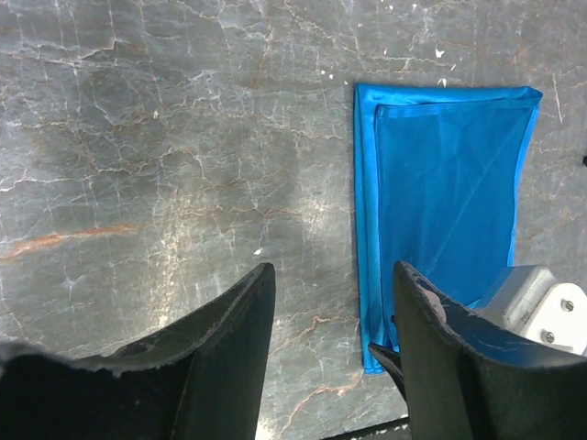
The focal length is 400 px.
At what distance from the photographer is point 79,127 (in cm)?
20.8

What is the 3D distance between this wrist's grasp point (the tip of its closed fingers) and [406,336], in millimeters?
41

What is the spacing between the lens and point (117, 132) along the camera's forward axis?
21.7 centimetres

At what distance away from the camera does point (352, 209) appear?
0.31 meters

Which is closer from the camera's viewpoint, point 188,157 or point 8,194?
point 8,194

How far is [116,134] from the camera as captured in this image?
21.7 cm

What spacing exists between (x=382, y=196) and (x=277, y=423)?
0.20 meters

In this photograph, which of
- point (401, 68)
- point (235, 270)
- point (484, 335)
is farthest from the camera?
point (401, 68)

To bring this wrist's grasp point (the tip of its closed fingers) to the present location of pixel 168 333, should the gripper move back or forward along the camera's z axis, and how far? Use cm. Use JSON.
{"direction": "back", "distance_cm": 6.1}

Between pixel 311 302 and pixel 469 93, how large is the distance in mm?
231

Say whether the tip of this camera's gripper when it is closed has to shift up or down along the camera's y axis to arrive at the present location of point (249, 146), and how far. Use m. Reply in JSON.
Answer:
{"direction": "up", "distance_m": 0.066}

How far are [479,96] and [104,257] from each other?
32.8 cm

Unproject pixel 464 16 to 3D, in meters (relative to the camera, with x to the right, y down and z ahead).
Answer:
(0.152, -0.181, 0.336)

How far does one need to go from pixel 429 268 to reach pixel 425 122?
0.14 metres

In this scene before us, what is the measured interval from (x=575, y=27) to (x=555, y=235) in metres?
0.27

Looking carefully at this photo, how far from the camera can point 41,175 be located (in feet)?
0.67

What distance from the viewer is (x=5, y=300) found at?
0.681 feet

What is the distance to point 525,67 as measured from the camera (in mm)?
399

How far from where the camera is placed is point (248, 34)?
241 millimetres

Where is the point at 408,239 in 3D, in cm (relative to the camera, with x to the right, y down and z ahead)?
(10.2, 1.7, 34.3)

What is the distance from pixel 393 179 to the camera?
317mm

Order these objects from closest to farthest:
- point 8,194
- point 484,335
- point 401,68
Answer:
point 484,335 → point 8,194 → point 401,68

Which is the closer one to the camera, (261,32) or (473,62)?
(261,32)

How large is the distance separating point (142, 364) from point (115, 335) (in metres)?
0.20

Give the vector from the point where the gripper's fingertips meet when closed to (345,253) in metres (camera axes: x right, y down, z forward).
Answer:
(0.027, 0.008, 0.168)

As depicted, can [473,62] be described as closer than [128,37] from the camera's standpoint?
No

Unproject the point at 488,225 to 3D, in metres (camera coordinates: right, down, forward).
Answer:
(0.212, 0.006, 0.409)
